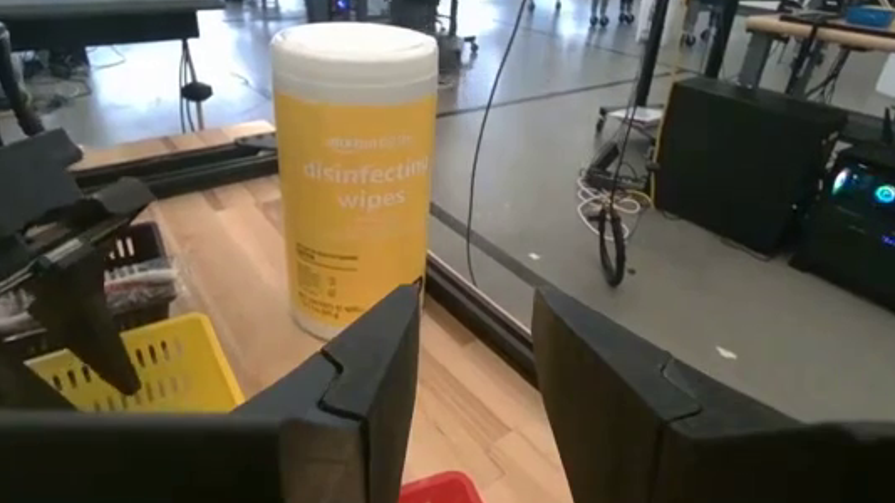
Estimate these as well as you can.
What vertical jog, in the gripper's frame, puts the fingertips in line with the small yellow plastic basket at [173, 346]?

139 millimetres down

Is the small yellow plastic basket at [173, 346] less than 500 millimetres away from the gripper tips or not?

Yes

